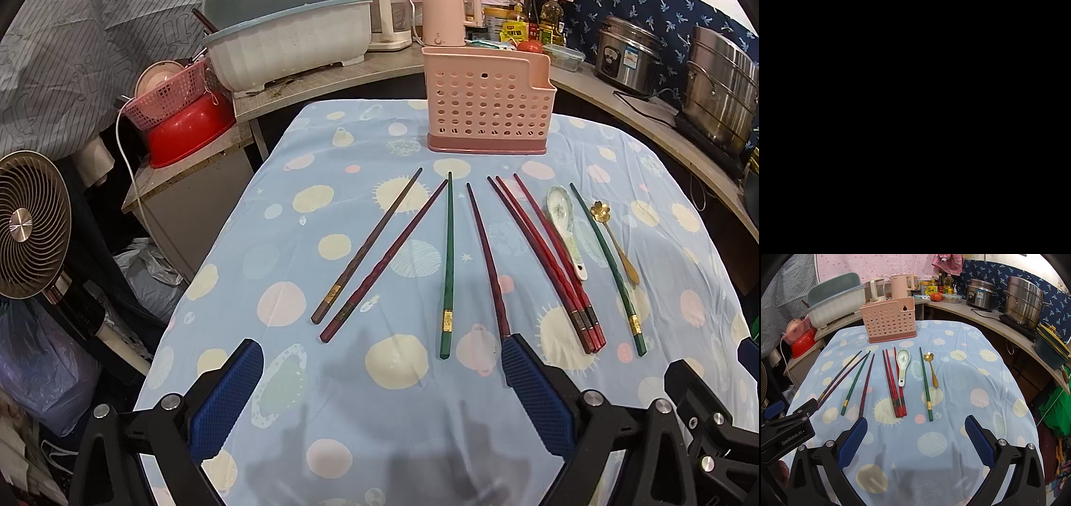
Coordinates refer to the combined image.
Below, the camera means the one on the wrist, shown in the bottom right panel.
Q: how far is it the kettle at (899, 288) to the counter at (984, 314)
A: approx 66.3 centimeters
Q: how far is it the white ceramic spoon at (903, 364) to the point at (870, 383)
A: approx 9.7 centimeters
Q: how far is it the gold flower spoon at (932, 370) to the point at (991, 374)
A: approx 15.9 centimeters
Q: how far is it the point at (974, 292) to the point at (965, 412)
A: approx 93.2 centimeters
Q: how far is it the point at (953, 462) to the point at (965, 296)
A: approx 150.5 centimeters
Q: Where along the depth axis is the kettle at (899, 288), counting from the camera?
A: The camera is 71.4 centimeters from the kettle at (899, 288).
